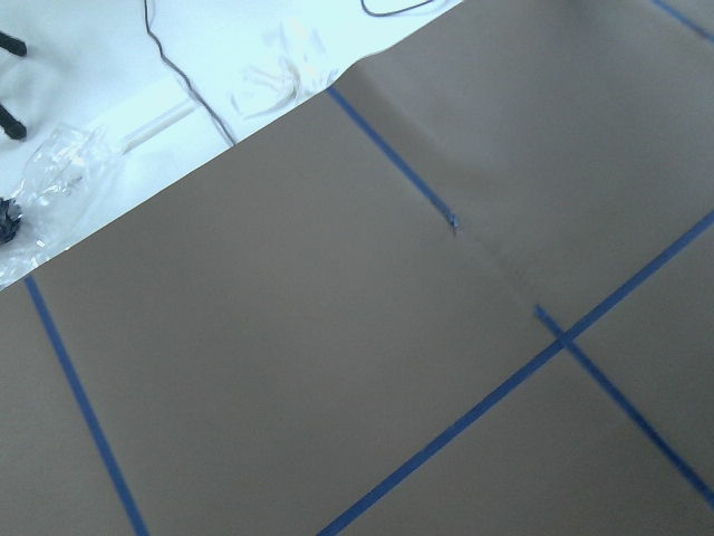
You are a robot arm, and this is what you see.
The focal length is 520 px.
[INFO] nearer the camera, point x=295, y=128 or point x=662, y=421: point x=662, y=421
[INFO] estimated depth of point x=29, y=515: 17 inches
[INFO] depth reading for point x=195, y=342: 20 inches
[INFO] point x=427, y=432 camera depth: 19 inches
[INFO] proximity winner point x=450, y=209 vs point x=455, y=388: point x=455, y=388
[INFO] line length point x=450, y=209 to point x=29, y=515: 20 inches
